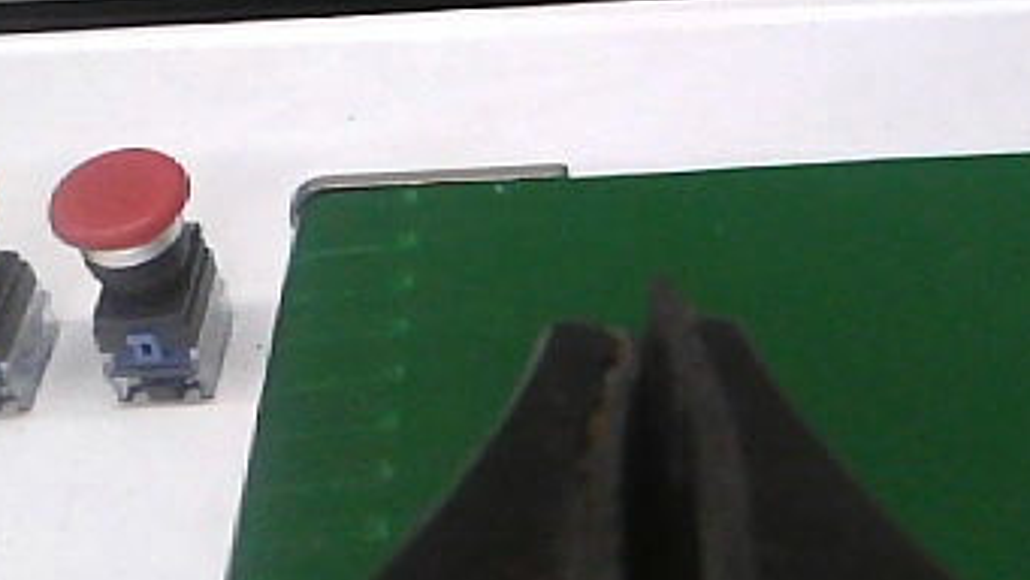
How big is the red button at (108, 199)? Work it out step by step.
Physical size ≈ 3.7 cm
Edges: (52, 199), (185, 199)
Size in pixels = 185 − 52 = 133 px
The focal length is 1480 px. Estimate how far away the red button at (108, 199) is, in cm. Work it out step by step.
Distance from the camera = focal length × physical size / size in pixels = 1480 × 3.7 / 133 = 41.2 cm
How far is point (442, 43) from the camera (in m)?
0.585
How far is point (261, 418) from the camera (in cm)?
36.9
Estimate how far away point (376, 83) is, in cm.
56.8
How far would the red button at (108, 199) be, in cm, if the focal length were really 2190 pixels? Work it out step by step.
Distance from the camera = focal length × physical size / size in pixels = 2190 × 3.7 / 133 = 60.9 cm
